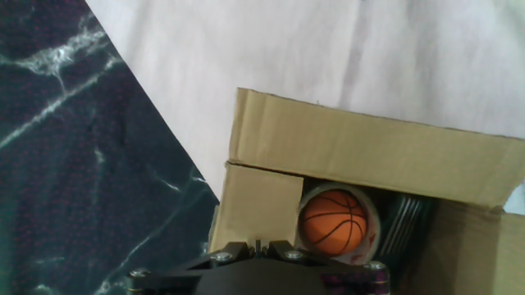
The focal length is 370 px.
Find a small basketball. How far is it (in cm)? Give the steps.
Pixel: (332, 214)
Opposite edges: (304, 233), (364, 212)
Apparent size = sqrt((364 - 304)**2 + (233 - 212)**2) = 64 px
Real size ~ 6.0 cm
Distance from the camera = focal length * real size / apparent size = 370 * 6.0 / 64 = 34.7 cm
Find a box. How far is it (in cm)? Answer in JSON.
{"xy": [299, 139], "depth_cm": 24.2}
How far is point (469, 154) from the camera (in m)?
0.242
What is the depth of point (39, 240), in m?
0.389
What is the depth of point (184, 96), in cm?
39.6
